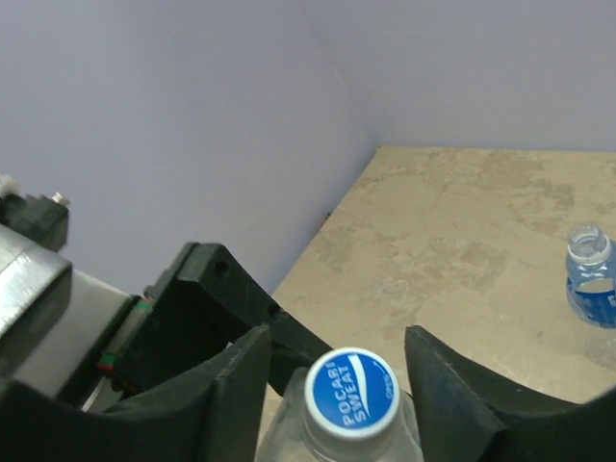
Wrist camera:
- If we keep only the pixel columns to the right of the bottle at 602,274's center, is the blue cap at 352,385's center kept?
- No.
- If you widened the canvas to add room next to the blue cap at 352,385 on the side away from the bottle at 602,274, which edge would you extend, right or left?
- Left.
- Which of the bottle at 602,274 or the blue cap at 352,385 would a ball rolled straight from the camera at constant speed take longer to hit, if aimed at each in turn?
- The bottle.
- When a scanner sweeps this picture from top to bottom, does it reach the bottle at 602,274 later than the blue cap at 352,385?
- No.
